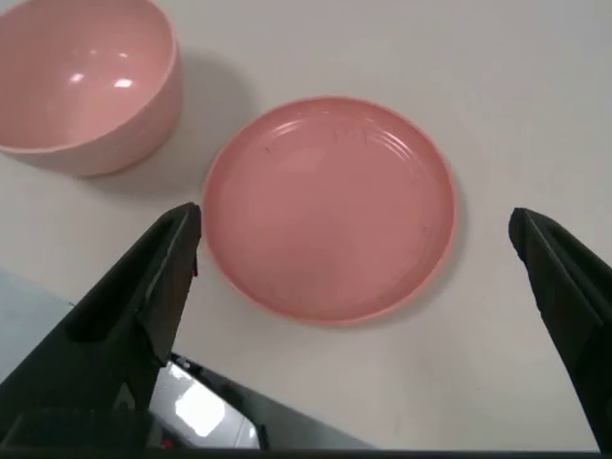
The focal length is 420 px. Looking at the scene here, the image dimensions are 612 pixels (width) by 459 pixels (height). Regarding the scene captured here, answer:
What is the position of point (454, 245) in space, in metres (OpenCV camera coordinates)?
(0.112, 0.012, 0.309)

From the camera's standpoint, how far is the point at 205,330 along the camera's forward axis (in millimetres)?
288

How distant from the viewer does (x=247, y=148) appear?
1.067 ft

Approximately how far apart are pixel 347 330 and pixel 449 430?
88mm

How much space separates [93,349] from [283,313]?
20.5cm

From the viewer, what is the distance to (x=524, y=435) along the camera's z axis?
0.253 metres

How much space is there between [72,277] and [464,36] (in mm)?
413

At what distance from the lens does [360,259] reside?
0.305m

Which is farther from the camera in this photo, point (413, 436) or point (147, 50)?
point (147, 50)

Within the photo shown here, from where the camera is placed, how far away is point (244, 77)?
0.389 meters

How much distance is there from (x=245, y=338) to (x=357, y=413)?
8.8 centimetres

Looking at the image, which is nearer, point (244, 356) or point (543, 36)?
point (244, 356)

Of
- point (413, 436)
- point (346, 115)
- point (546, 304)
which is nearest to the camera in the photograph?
point (546, 304)

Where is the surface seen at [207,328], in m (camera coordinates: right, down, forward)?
(-0.067, 0.067, 0.289)

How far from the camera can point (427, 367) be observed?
0.894ft

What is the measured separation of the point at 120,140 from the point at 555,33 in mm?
423

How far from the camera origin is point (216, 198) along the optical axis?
1.013 feet

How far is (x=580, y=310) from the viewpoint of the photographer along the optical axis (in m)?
0.086

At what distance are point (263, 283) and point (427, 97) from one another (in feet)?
0.743

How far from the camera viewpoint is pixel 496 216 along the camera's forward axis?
0.318 m

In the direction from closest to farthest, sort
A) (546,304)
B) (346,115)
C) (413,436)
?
(546,304) < (413,436) < (346,115)

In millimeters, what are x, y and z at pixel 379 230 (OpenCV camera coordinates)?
(56, 0, 315)

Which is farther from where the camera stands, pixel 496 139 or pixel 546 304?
pixel 496 139
